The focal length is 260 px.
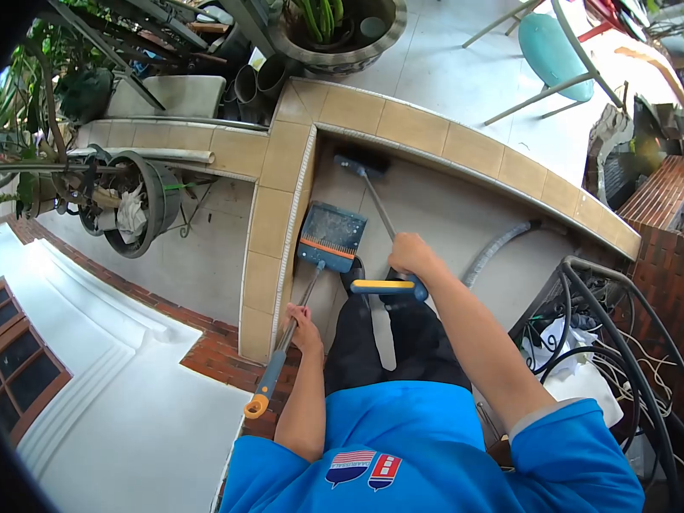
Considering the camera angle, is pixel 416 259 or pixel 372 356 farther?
pixel 372 356

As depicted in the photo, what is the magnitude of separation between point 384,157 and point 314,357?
808 millimetres

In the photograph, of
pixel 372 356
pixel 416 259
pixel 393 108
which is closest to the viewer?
pixel 416 259

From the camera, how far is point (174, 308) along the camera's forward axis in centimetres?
126.2

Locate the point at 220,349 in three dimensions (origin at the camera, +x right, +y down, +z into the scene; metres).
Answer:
(-0.607, 0.455, 1.142)

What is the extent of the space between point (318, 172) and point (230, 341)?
92.2 cm

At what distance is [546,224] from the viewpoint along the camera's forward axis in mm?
1003

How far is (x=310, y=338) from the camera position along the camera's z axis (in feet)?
1.76

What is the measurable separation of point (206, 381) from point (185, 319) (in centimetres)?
47.3

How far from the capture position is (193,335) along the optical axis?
1119 mm

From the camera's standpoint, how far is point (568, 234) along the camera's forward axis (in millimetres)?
1001

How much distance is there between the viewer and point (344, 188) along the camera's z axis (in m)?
1.06

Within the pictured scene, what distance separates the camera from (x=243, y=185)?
110.5 centimetres

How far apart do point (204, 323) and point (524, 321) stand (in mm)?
1487

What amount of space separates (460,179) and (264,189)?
0.74 meters

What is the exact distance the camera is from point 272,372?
0.37m

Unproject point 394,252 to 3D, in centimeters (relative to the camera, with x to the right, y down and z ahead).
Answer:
(9.2, -0.7, 45.5)

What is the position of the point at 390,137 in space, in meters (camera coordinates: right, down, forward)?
(0.164, -0.412, 0.837)

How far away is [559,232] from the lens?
0.99 meters

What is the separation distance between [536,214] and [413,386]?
94.6 centimetres

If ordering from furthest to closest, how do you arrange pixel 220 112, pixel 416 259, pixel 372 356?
1. pixel 220 112
2. pixel 372 356
3. pixel 416 259

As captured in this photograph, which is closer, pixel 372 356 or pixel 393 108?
pixel 372 356

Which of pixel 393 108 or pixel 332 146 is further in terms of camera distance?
pixel 332 146
